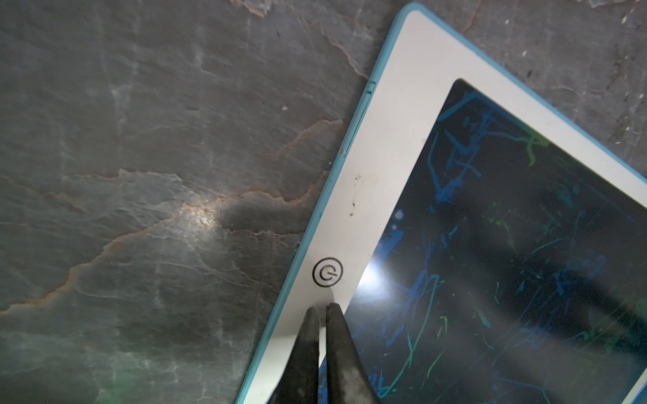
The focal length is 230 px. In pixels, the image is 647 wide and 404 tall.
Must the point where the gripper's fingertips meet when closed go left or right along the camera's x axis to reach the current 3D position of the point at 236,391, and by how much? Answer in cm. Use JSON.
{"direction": "left", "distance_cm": 3.9}

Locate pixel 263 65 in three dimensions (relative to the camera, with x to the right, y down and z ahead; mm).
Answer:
(-20, -41, 76)

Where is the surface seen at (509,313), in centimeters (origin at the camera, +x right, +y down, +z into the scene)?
(9.8, 5.8, 11.8)

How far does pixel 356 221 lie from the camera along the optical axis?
0.297ft

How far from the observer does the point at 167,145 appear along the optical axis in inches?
2.98

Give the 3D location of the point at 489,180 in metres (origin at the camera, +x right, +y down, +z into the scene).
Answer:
(0.072, -0.006, 0.098)

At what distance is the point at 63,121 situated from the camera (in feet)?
0.227

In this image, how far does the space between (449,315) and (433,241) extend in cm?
4.1

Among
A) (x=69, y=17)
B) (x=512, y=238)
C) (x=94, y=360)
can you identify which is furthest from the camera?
(x=512, y=238)

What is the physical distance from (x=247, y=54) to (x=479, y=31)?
0.087 m

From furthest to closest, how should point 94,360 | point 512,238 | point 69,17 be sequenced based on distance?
1. point 512,238
2. point 94,360
3. point 69,17

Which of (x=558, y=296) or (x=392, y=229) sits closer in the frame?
(x=392, y=229)

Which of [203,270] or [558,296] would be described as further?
[558,296]

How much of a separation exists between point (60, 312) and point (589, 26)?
0.764ft

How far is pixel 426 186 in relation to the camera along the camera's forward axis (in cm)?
9.3

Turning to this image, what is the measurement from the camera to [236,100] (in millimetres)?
77

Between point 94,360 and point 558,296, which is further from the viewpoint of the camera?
point 558,296

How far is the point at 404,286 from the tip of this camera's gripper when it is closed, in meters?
0.039

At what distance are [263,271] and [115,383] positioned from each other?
0.072 metres

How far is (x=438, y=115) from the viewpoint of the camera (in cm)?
8.7

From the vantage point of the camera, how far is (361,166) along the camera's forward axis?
8.6 cm

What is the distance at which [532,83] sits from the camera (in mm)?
95

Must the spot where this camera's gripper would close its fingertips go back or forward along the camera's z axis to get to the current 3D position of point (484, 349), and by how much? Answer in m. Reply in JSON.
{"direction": "forward", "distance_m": 0.025}

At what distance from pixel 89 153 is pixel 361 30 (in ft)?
0.320

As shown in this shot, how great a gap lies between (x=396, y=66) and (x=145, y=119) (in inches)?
3.39

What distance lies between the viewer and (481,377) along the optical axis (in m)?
0.125

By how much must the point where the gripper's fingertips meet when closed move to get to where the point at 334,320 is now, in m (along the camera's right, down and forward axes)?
(0.005, -0.006, -0.010)
